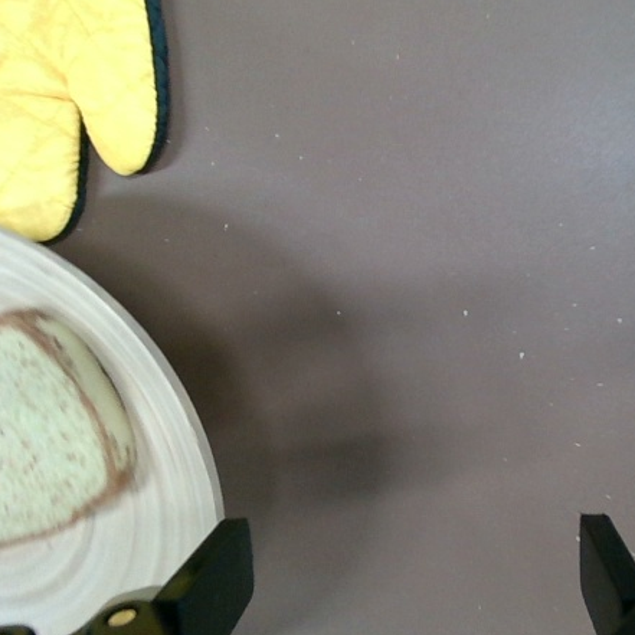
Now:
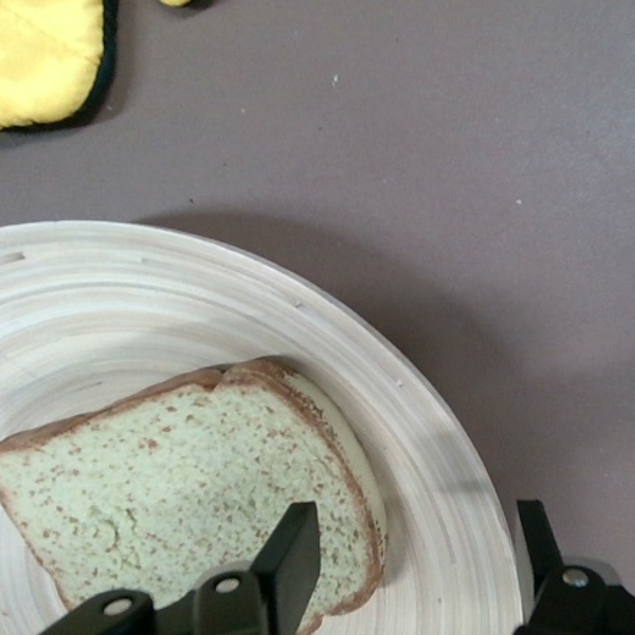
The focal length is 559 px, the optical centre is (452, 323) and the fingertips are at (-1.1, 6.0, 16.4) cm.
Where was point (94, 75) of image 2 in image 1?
[70, 214]
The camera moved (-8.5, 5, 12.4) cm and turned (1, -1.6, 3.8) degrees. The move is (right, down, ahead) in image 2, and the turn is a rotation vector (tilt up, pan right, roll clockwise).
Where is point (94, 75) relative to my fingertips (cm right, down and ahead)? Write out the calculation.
In image 1: (70, 214)
Lens distortion: small
Without the rotation = (70, 214) rotated by (-1, 1.6, -3.8) degrees = (88, 250)
Shift in y = 250 − 75 = 175 px
Pixels from centre = 250 − 323 = -73 px
Depth = (focal length × move down − pixels from centre × move ahead) / shift = (559 × 5 − (-73) × 12.4) / 175 = (2795 − (-905.2)) / 175 = 3700.2 / 175 = 21.1 cm
Right of the camera ≈ -13.7 cm
Down from the camera ≈ -9.5 cm
From the fingertips = (right, down, depth) − fingertips = (-13.7, -9.5, 21.1) − (-1.1, 6.0, 16.4) = (-12.6, -15.5, 4.7) cm
If I closed now, would that point be between the fingertips? no
